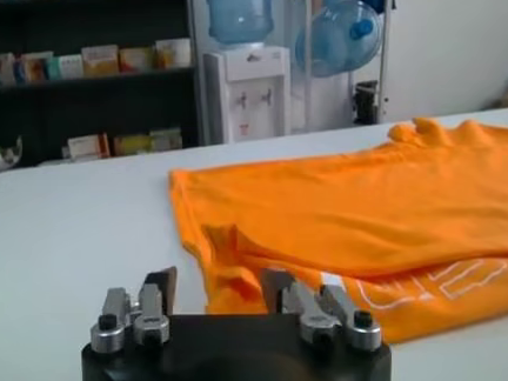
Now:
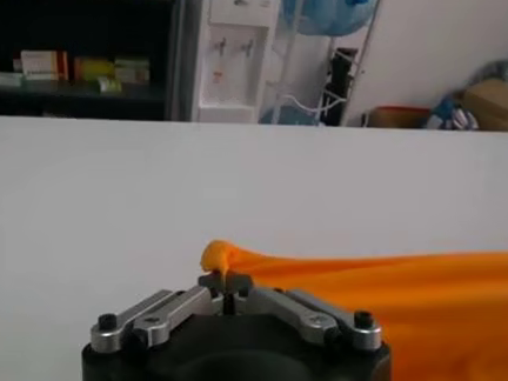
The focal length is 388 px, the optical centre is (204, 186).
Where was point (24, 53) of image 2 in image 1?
[70, 141]
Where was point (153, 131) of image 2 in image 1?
[177, 157]
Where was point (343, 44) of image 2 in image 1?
[362, 78]
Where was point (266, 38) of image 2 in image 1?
[283, 85]
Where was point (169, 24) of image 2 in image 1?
[194, 92]
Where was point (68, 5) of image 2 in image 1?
[104, 93]
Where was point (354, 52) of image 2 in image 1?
[374, 83]
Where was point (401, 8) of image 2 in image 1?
[411, 36]
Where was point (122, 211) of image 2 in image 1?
[152, 211]
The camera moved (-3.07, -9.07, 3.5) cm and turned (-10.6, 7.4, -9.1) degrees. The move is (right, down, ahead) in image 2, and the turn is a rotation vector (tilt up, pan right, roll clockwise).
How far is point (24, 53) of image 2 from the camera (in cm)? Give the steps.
Match in image 1: (70, 141)
Lens distortion: small
With the camera's turn undone = (70, 141) rotated by (10.6, -7.4, 9.1) degrees = (19, 34)
Parallax in y = 34 - 53 = -19 px
Pixels from centre = 34 - 186 = -152 px
Depth = (focal length * move down - pixels from centre * move ahead) / parallax = (388 * (-9.07) - (-152) * 3.5) / (-19) = (-3519.16 - (-532)) / (-19) = -2987.16 / (-19) = 157.2 cm
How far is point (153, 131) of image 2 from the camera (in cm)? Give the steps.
Match in image 1: (177, 157)
Lens distortion: small
With the camera's turn undone = (177, 157) rotated by (10.6, -7.4, 9.1) degrees = (135, 74)
Parallax in y = 74 - 131 = -57 px
Pixels from centre = 74 - 186 = -112 px
Depth = (focal length * move down - pixels from centre * move ahead) / parallax = (388 * (-9.07) - (-112) * 3.5) / (-57) = (-3519.16 - (-392)) / (-57) = -3127.16 / (-57) = 54.9 cm
